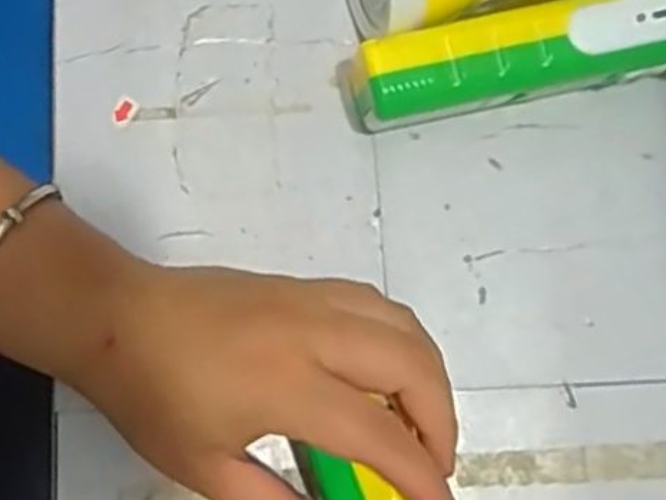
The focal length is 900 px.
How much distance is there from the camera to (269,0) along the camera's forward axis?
1.237 feet

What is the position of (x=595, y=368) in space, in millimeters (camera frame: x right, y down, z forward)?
(102, 46, 371)

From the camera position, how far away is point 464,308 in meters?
0.368

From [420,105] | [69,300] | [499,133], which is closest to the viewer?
[69,300]

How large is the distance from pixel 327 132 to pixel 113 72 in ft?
0.303

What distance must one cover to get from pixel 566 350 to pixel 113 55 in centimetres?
21.9

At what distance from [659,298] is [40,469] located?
0.251 meters

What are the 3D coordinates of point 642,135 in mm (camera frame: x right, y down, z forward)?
(129, -49, 391)

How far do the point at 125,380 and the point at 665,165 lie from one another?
241mm

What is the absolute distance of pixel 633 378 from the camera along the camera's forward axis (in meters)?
0.372

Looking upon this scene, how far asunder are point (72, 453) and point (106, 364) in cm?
6.4

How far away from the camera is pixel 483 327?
367 millimetres

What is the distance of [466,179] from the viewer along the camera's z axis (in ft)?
1.240

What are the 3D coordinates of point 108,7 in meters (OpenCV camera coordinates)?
(-0.095, -0.102, 0.368)

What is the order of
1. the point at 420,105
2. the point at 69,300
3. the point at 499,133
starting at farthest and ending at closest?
the point at 499,133 > the point at 420,105 > the point at 69,300

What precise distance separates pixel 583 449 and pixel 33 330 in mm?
212

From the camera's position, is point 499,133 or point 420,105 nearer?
point 420,105

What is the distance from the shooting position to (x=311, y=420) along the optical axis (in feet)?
0.950

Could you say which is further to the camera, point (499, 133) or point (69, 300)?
point (499, 133)

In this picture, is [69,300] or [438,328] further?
[438,328]

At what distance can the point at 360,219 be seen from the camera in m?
0.369

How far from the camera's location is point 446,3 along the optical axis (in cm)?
34.8

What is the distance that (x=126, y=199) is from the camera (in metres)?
0.357
